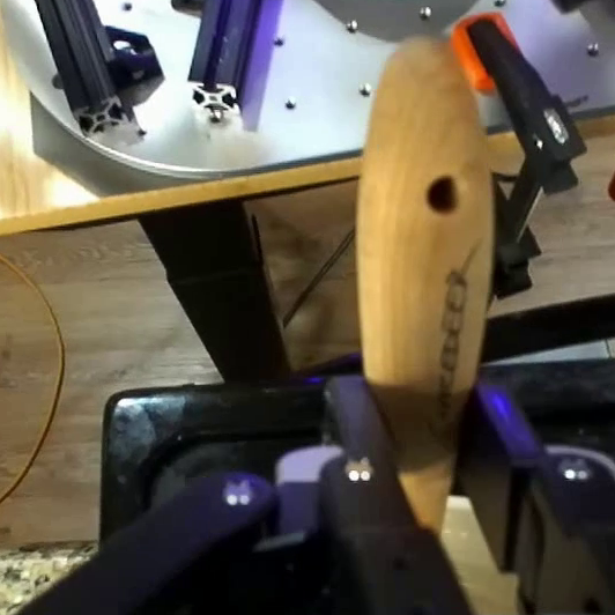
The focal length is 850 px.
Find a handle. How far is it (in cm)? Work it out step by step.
Pixel: (427, 231)
Endpoints: (358, 284), (491, 287)
Apparent size = √((491 − 358)² + (287 − 284)²) = 133 px
True size ≈ 2.4 cm
Distance from the camera = focal length × true size / apparent size = 850 × 2.4 / 133 = 15.3 cm
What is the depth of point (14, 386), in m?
1.389
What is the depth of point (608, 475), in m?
0.130
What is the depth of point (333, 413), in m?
0.164
